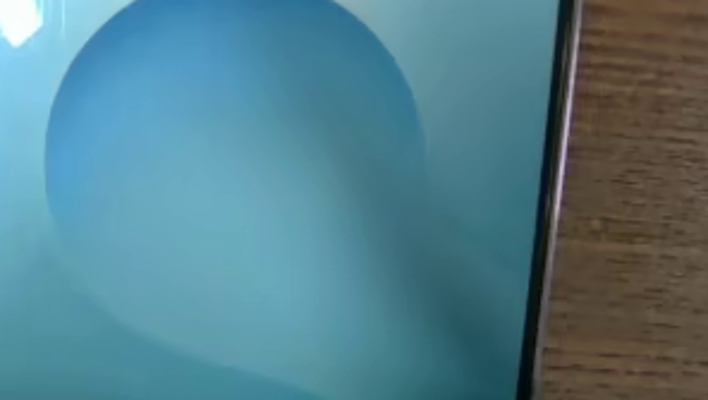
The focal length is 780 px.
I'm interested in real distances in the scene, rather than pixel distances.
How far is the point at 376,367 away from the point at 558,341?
33 millimetres

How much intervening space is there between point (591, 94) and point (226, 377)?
0.06 meters

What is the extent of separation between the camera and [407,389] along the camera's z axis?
85 mm

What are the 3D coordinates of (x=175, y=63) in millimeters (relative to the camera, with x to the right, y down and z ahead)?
(-18, -13, 74)

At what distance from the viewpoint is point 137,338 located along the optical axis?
0.250 ft

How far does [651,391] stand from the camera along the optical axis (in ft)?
0.36

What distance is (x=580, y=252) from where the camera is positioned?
10.4cm

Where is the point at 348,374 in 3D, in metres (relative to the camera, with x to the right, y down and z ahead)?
(-0.001, 0.018, 0.083)

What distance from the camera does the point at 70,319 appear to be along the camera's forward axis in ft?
0.24

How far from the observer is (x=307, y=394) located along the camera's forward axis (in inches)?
3.22

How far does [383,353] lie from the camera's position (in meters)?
0.08

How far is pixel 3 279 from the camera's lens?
0.07 metres

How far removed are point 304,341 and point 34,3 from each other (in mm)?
43

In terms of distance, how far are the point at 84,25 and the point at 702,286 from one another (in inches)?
3.33

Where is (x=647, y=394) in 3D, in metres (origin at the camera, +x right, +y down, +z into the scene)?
(0.038, 0.026, 0.111)

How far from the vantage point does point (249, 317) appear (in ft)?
0.26

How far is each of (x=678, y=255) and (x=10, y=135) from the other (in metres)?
0.08
